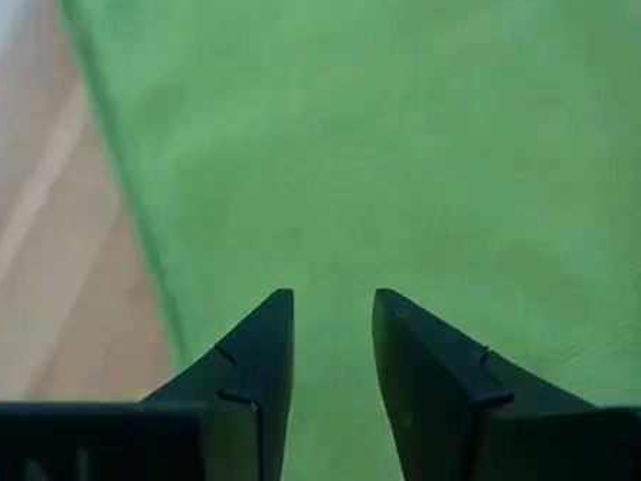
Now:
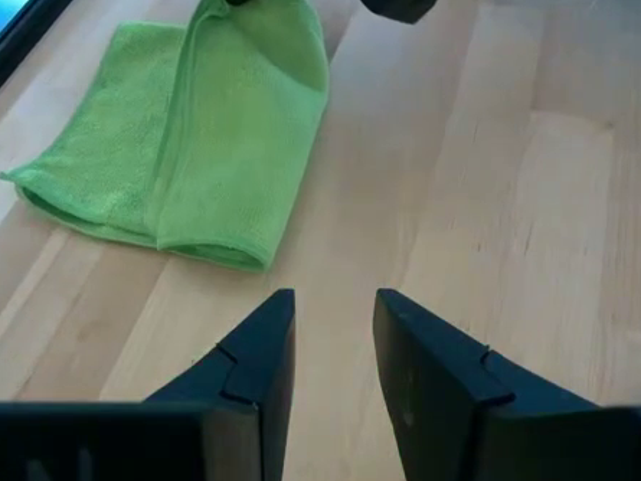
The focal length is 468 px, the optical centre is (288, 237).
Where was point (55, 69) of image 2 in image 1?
out of view
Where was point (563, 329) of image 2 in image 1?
out of view
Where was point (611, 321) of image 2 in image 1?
out of view
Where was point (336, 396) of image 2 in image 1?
hidden
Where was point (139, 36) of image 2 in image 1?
out of view
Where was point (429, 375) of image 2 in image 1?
on the gripper
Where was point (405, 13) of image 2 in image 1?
out of view
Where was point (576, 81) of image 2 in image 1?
out of view
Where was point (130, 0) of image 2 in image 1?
out of view
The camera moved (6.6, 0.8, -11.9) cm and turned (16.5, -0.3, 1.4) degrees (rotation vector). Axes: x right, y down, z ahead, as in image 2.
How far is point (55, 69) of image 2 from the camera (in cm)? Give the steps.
In image 1: out of view, so can't triangulate
Depth ≈ 41.2 cm
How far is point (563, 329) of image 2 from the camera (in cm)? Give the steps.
In image 1: out of view, so can't triangulate
Depth ≈ 22.9 cm
